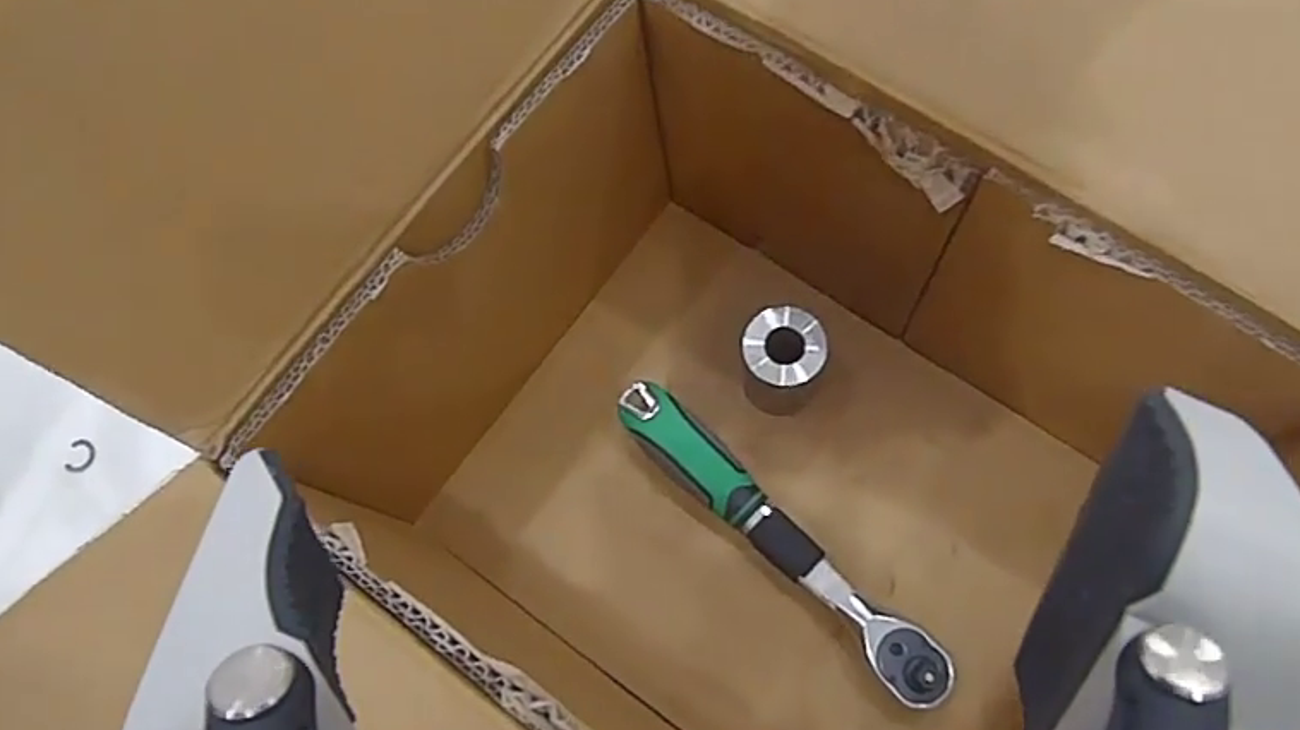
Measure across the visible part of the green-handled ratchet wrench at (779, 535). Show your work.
True size ~ 20.0 cm
Endpoints: (628, 388), (944, 697)
Apparent size = sqrt((944 - 628)**2 + (697 - 388)**2) = 442 px
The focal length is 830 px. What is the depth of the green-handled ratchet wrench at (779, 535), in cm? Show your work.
Distance = focal length * true size / apparent size = 830 * 20.0 / 442 = 37.6 cm
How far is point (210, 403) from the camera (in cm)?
26.9
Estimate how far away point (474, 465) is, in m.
0.421
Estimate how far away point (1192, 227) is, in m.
0.265
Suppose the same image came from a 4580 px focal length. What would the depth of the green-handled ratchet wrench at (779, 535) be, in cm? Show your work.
Distance = focal length * true size / apparent size = 4580 * 20.0 / 442 = 207.2 cm
